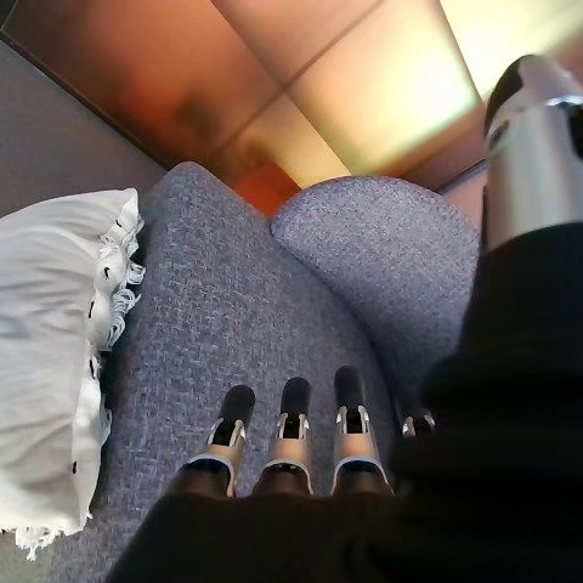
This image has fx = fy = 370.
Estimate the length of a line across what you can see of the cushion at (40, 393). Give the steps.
Physical size ≈ 36.5 cm
Endpoints: (40, 203), (40, 548)
Apparent size = 548 - 203 = 345 px
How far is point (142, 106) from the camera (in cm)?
105.4
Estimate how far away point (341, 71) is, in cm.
102.7
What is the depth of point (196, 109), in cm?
107.5
